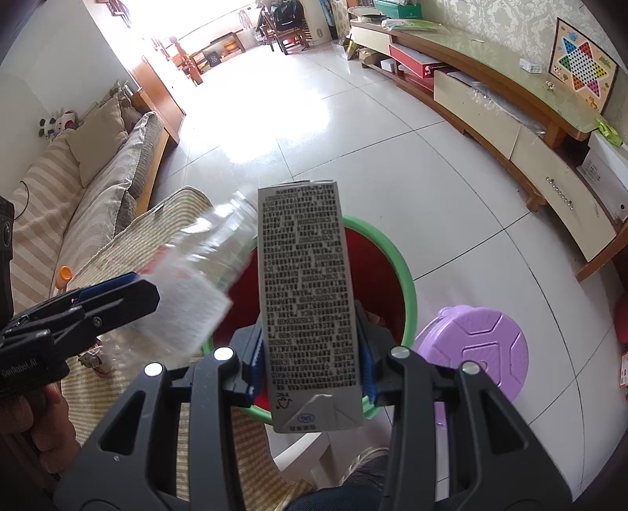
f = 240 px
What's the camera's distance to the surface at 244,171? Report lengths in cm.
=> 112.9 cm.
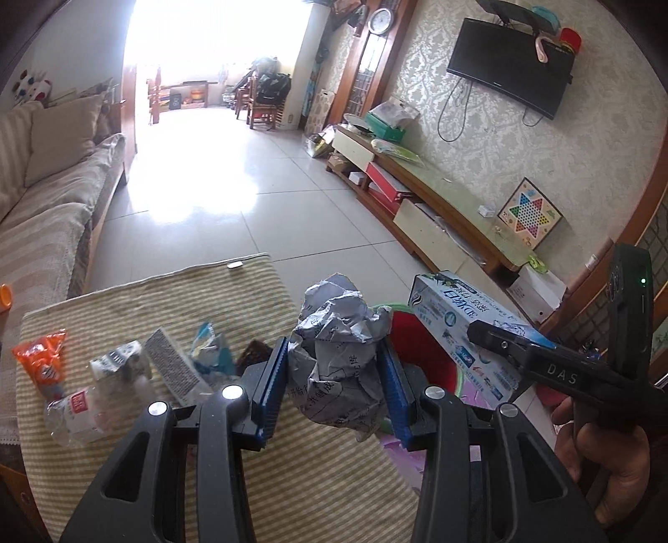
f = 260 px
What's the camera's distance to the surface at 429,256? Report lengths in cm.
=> 129.5 cm.
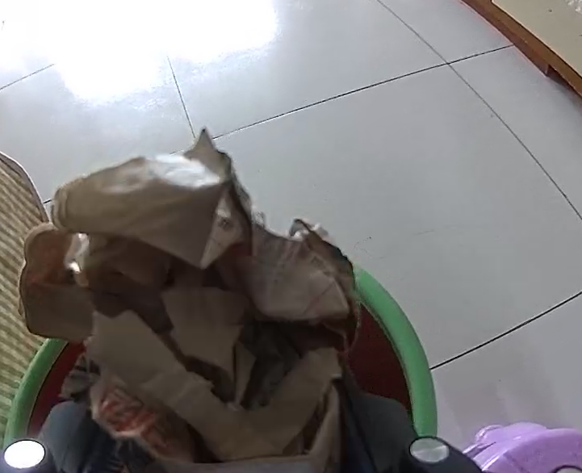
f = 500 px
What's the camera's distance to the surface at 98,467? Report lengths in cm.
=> 7.9 cm.
